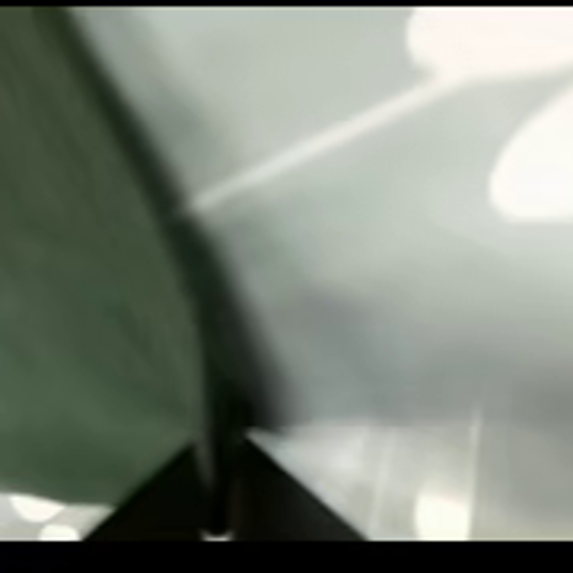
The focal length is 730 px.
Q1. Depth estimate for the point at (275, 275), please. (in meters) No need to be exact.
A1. Around 0.15 m

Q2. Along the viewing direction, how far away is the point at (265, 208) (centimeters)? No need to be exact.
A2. Around 14 cm

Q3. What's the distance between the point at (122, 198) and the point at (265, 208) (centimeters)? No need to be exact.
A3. Around 3 cm

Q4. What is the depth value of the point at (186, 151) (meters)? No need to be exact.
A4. Around 0.14 m

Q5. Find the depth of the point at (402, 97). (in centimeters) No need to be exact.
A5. Around 11 cm

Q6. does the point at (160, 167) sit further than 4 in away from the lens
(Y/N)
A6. Y

